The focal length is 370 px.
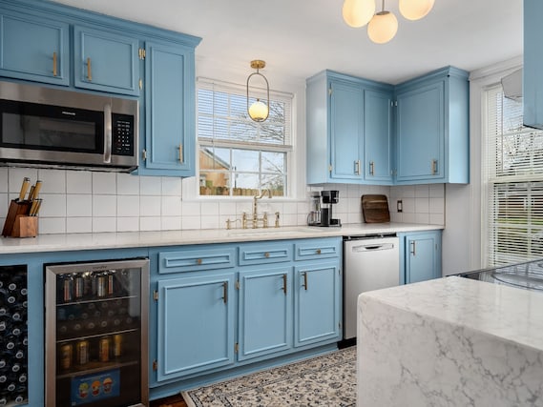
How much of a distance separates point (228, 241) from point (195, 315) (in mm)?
503

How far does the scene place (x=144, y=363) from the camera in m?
2.11

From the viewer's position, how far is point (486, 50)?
9.71ft

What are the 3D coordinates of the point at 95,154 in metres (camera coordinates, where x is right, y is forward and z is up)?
(-1.09, 2.26, 0.30)

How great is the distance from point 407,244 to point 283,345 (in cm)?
148

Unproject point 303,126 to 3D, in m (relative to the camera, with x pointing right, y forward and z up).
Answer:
(0.31, 3.62, 0.75)

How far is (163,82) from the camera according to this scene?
101 inches

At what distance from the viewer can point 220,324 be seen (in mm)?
2375

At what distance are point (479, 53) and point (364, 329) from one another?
2.93 meters

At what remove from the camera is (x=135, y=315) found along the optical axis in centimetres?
209

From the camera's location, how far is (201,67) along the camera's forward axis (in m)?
3.05

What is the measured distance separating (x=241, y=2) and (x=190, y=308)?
6.17 ft

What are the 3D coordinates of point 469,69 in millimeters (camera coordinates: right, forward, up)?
(1778, 3392, 1213)

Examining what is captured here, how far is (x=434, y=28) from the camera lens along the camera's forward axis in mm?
2571

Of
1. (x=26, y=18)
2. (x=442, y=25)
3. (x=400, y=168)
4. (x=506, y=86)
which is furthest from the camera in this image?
(x=400, y=168)

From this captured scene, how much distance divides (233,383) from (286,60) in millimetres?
2514

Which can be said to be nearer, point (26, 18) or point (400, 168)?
point (26, 18)

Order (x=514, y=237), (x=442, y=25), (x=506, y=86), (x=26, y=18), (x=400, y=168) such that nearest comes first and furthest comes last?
1. (x=506, y=86)
2. (x=26, y=18)
3. (x=442, y=25)
4. (x=514, y=237)
5. (x=400, y=168)

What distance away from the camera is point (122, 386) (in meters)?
2.08

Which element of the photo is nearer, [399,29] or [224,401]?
[224,401]

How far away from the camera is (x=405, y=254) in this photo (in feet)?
11.0

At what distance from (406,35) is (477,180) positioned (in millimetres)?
1549

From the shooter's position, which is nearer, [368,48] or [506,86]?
[506,86]
